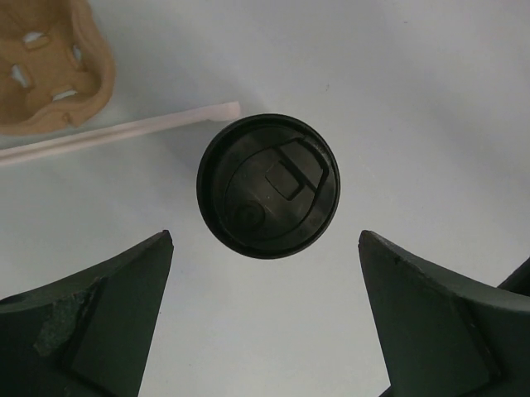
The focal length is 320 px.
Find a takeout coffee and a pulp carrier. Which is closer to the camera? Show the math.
Takeout coffee: at (267, 185), depth ≈ 17.6 cm
Pulp carrier: at (50, 74), depth ≈ 24.5 cm
Compare the depths: 17.6 < 24.5
Closer to the camera: takeout coffee
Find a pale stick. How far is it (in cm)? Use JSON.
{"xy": [125, 132], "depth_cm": 26.1}
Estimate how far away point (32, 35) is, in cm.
23.8
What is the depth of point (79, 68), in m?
0.246
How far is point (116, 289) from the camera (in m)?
0.096
